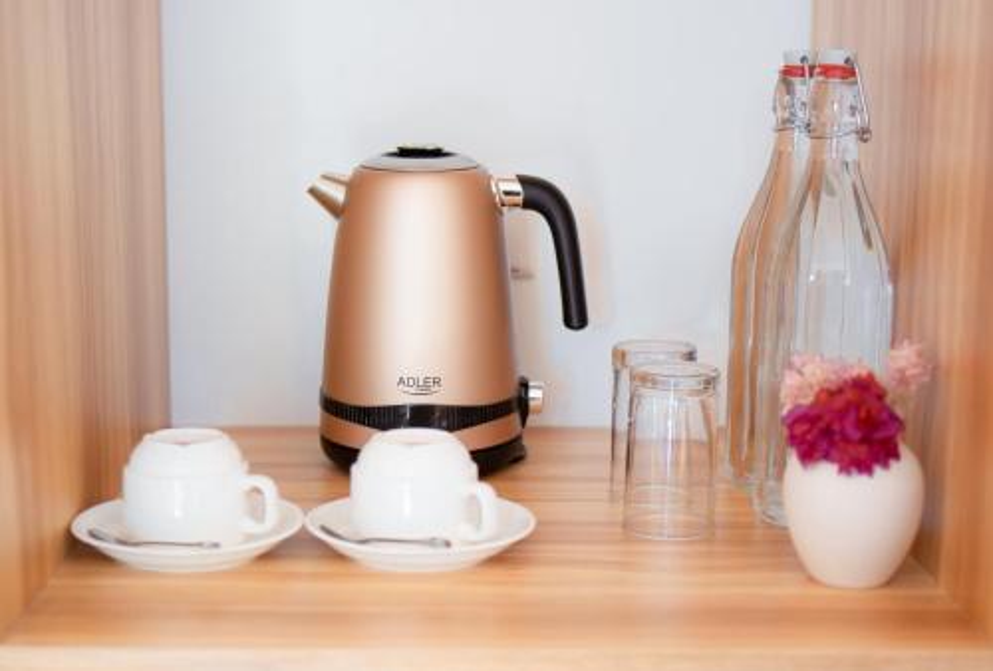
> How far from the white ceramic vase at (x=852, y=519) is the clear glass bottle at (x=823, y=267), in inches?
They're about 8.4 in apart.
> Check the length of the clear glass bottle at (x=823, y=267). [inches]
I make the clear glass bottle at (x=823, y=267) about 12.7 in.
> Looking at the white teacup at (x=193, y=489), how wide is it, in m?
My estimate is 0.073 m.
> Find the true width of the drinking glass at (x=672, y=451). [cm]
roughly 6.4 cm
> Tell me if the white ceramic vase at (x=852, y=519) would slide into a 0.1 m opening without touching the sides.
Yes
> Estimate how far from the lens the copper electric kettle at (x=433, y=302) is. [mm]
Close to 1640 mm.
